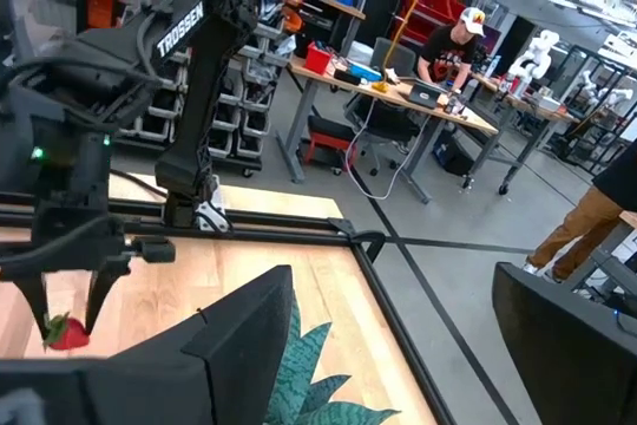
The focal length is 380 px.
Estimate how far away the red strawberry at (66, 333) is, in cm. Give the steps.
Real size ≈ 3.6 cm
Edges: (66, 313), (66, 350)
Size in the image = 350 - 313 = 37 px
Distance from the camera = focal length × real size / size in the image = 380 × 3.6 / 37 = 37.0 cm
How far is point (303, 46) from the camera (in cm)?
247.0
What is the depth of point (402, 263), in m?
2.503
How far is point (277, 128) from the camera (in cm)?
331.8
